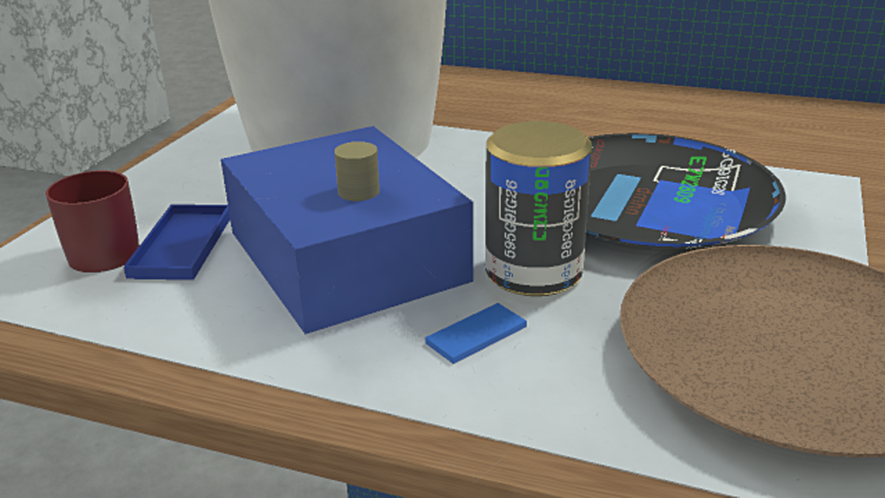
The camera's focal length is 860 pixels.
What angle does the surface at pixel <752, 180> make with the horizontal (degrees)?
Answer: about 35°
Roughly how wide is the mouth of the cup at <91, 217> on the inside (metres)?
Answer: about 0.06 metres
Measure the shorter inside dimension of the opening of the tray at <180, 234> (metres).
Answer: about 0.05 metres
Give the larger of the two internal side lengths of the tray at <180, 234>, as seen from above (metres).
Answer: about 0.10 metres
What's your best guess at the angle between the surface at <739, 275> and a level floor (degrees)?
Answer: about 25°
